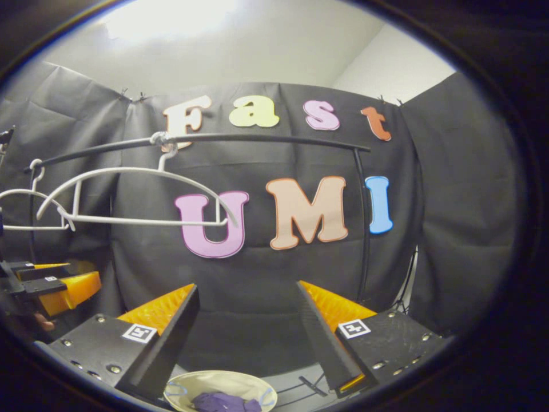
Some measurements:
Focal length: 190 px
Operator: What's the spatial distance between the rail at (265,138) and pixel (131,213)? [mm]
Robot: 652 millimetres
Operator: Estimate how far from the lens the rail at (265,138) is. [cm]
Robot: 35.6 centimetres
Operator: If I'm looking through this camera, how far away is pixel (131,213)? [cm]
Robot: 59.0 centimetres
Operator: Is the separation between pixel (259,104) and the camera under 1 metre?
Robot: Yes
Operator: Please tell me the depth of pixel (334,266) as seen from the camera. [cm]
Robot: 72.1 centimetres
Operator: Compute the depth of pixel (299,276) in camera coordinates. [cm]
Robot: 69.6 centimetres
